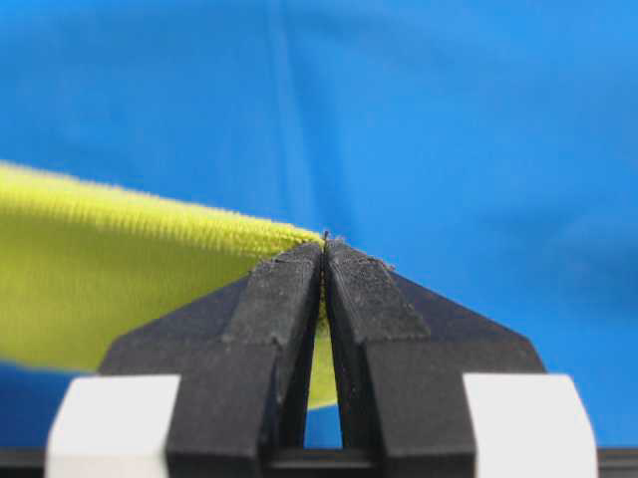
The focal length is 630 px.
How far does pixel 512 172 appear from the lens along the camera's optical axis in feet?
1.238

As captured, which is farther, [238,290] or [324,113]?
[324,113]

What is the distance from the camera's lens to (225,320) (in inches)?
3.59

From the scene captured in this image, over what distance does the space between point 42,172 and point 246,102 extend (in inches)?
5.13

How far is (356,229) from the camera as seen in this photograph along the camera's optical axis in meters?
0.362

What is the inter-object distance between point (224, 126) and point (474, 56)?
6.62 inches

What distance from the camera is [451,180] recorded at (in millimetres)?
375

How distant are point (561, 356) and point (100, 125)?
299 mm

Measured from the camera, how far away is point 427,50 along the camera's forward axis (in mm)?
414

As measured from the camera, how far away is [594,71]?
0.407m

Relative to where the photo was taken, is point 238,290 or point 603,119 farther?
point 603,119

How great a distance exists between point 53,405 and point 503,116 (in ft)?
1.008

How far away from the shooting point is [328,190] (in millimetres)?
373

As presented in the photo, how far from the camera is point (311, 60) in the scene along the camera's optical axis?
1.348 ft

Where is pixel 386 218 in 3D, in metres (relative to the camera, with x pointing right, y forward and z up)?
(0.045, 0.365, 0.009)

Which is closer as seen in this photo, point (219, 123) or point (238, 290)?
point (238, 290)

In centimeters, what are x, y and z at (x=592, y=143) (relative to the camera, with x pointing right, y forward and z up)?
(17.4, 38.6, 5.6)

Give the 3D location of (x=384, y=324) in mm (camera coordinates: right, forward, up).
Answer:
(11, 89, -13)

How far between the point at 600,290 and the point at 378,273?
27.4cm

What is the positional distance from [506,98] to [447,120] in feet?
0.141

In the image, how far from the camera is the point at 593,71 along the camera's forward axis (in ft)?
1.337
